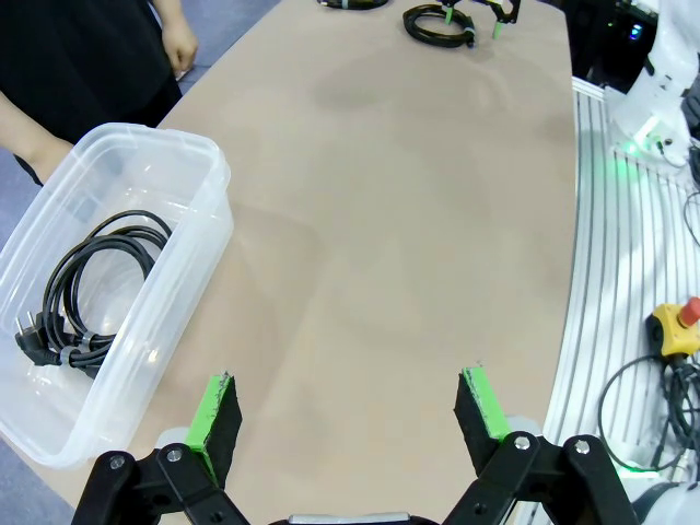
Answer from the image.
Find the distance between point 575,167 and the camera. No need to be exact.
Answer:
478 millimeters
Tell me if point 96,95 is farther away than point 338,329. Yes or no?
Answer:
Yes
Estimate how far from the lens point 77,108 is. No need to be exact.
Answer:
525 millimeters
